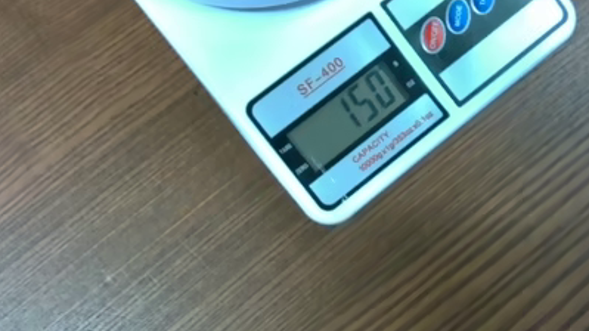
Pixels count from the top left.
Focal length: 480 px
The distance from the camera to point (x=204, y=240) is 212 millimeters.
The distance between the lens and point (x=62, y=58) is 230 millimeters.
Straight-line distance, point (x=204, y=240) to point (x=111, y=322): 52 millimeters.
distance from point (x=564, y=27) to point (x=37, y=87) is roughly 237 millimeters
